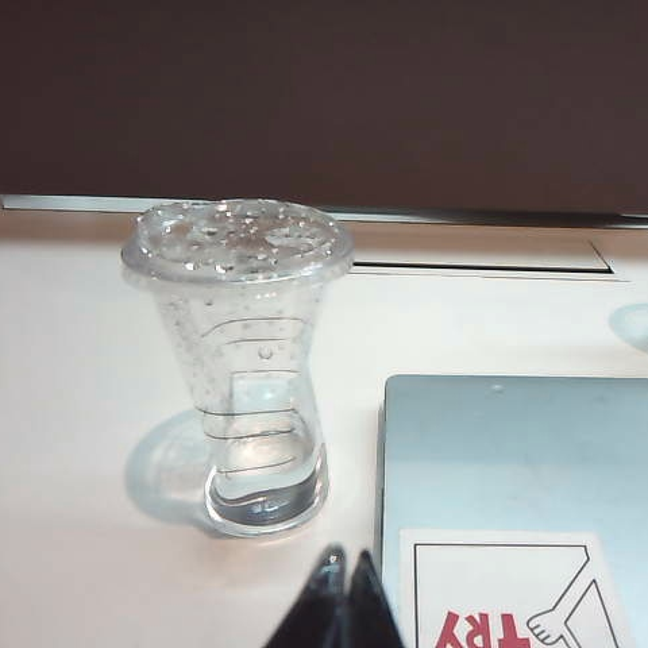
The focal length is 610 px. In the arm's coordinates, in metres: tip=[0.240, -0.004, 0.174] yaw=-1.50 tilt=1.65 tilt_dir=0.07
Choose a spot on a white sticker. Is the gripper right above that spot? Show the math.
White sticker: pixel (477, 587)
Spot straight below the gripper: below the picture
Error right in the picture ≈ 0.040 m
Error up in the picture ≈ 0.120 m
Picture right, in the arm's axes = (cos(yaw), sin(yaw)) = (cos(-1.50), sin(-1.50)) = (0.071, -0.997)
Picture up, in the arm's axes = (-sin(yaw), cos(yaw)) = (0.997, 0.071)
Move = error right * picture right + error up * picture up = 0.040 * (0.071, -0.997) + 0.120 * (0.997, 0.071) = (0.122, -0.031) m
Goal = tip + move = (0.240, -0.004) + (0.122, -0.031) = (0.362, -0.035) m
Length of the move = sqrt(0.122^2 + (-0.031)^2) = 0.126 m
Lined up (within 0.02 m)? 0.126 >= 0.02, so no
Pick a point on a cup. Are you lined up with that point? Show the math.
Cup: pixel (238, 270)
Spot straight below the gripper: below the picture
Error right in the picture ≈ -0.056 m
Error up in the picture ≈ 0.146 m
Picture right, in the arm's axes = (cos(yaw), sin(yaw)) = (cos(-1.50), sin(-1.50)) = (0.071, -0.997)
Picture up, in the arm's axes = (-sin(yaw), cos(yaw)) = (0.997, 0.071)
Move = error right * picture right + error up * picture up = -0.056 * (0.071, -0.997) + 0.146 * (0.997, 0.071) = (0.142, 0.066) m
Goal = tip + move = (0.240, -0.004) + (0.142, 0.066) = (0.382, 0.062) m
Length of the move = sqrt(0.142^2 + 0.066^2) = 0.157 m
Lined up (within 0.02 m)? 0.157 >= 0.02, so no
